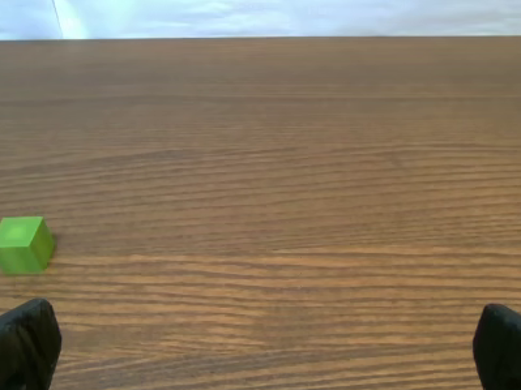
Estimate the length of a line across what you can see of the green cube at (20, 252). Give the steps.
Actual span ≈ 3.7 cm
Edges: (19, 217), (22, 273)
Apparent span = √((22 - 19)² + (273 - 217)²) = 56 px
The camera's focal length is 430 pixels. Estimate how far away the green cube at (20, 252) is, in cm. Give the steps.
Depth = focal length × actual span / apparent span = 430 × 3.7 / 56 = 28.4 cm
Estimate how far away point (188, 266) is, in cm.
28.2
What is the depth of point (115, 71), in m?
0.502
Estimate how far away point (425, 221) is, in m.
0.316
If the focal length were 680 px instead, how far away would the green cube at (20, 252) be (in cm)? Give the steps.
Depth = focal length × actual span / apparent span = 680 × 3.7 / 56 = 44.9 cm
